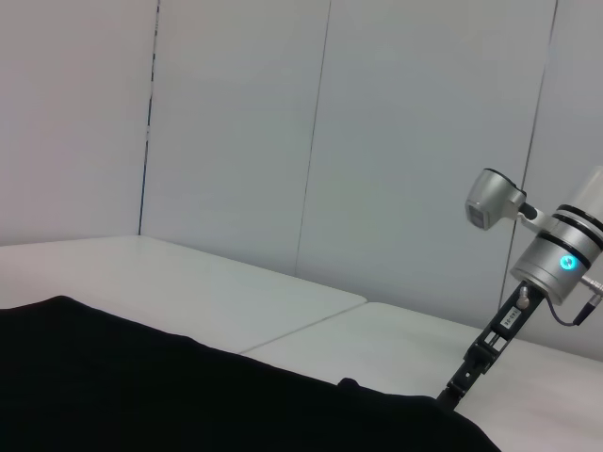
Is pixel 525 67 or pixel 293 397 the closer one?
pixel 293 397

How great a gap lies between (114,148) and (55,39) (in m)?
0.22

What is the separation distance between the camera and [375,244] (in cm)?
99.5

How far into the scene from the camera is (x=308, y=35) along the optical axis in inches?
40.19

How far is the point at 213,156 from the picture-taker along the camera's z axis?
1130 mm

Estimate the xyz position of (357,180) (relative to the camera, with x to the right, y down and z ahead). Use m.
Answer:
(0.109, -0.086, 1.002)

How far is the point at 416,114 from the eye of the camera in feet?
3.10

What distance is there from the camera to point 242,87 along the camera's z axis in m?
1.09

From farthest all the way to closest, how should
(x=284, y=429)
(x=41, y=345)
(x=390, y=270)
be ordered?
1. (x=390, y=270)
2. (x=41, y=345)
3. (x=284, y=429)

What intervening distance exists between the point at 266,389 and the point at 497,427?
9.00 inches

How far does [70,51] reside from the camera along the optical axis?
102.6 centimetres

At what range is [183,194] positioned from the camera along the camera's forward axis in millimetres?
1169

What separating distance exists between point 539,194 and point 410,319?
10.65 inches

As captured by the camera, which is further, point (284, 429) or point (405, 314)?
point (405, 314)

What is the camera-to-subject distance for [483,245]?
0.91 meters

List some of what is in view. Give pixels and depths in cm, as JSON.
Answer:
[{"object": "shirt", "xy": [140, 385], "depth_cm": 54.3}, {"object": "plain grey wall", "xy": [283, 121], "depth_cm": 105.6}]

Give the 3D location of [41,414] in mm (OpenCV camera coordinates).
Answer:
(-206, 151, 471)

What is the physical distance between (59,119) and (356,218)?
56.0 centimetres
